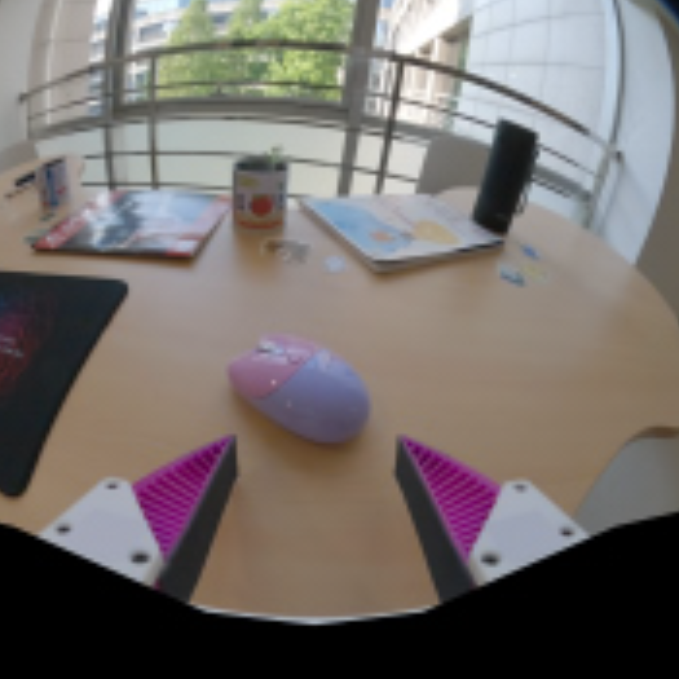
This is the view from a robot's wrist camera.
Q1. depth from camera for point <71, 161>
A1. Around 25.1 inches.

Q2. Does the gap between the lens and point <343, 296> exceed 9.7 inches? (Y/N)
A2. Y.

Q3. Compute the depth of point <168, 126> in camera coordinates.
A3. Around 57.1 inches.

Q4. Is it the case that point <552, 455> lies farther from the camera than point <343, 79>? (Y/N)
A4. N.

Q5. Given point <545, 75> and point <98, 498>, return the one farther from the camera.
A5. Point <545, 75>.

Q6. Say how far point <98, 498> is from point <168, 126>.
A6. Around 80.6 inches.

Q7. How far apart are point <552, 455> and point <71, 161> in real space, point to point?
A7. Around 47.2 inches.

